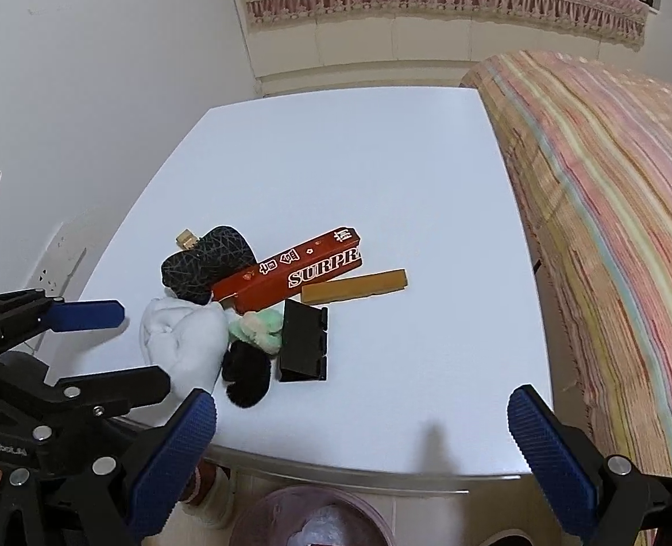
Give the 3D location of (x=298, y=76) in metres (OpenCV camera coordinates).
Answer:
(-0.194, -0.951, 1.516)

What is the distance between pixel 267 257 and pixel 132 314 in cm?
10.8

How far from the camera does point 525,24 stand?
1102 millimetres

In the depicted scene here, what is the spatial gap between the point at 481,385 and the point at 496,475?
0.149 feet

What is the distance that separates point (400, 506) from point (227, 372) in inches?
19.84

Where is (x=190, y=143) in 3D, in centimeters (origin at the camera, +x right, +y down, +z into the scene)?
(-17.1, -15.2, 36.9)

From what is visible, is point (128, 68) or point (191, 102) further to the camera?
point (191, 102)

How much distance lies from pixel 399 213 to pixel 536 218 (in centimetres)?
31.7

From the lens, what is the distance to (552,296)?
387 millimetres

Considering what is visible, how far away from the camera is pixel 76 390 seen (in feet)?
0.350

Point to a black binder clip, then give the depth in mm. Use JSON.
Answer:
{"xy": [304, 343], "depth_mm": 175}

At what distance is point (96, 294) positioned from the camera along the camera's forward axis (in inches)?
9.61

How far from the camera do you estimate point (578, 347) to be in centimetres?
31.8

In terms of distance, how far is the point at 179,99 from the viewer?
94.5 centimetres

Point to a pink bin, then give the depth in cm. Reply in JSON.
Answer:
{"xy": [311, 543], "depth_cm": 46.6}

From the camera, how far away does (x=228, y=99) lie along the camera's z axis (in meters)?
1.277

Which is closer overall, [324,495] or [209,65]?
[324,495]

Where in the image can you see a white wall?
[43,64]

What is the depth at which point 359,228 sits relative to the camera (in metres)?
0.234

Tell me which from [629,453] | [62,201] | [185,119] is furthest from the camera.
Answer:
[185,119]

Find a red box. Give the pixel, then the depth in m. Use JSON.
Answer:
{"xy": [297, 268], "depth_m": 0.203}

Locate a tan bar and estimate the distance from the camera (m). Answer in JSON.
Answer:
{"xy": [353, 283], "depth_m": 0.201}
